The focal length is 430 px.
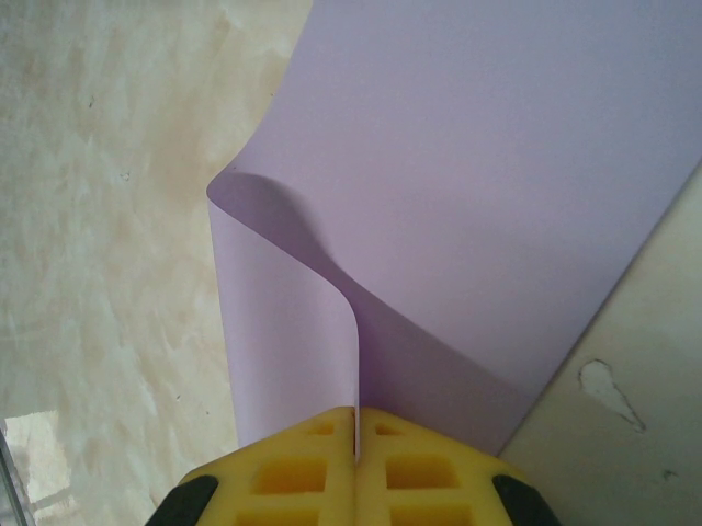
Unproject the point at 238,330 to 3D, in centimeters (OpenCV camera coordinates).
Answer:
(-2.9, 1.6, 11.2)

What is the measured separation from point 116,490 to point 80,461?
3.4 cm

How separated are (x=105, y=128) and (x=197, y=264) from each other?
10.0cm

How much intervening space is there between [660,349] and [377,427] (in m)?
0.049

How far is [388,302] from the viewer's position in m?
0.093

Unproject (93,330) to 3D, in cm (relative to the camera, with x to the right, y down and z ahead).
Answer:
(-11.1, 2.7, 18.4)

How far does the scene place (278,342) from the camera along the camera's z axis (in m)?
0.106

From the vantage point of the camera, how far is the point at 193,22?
0.501 ft

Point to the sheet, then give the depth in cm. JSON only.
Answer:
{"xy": [483, 186], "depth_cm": 8.4}

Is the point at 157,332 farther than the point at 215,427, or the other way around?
the point at 157,332

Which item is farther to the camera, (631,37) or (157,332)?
(157,332)

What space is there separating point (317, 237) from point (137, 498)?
12.3cm

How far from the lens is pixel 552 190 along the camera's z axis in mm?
76

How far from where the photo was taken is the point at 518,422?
0.077 meters

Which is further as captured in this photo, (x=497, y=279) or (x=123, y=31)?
(x=123, y=31)

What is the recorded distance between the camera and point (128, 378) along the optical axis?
0.163 m

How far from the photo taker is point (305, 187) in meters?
0.112

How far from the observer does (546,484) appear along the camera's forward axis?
7.3cm
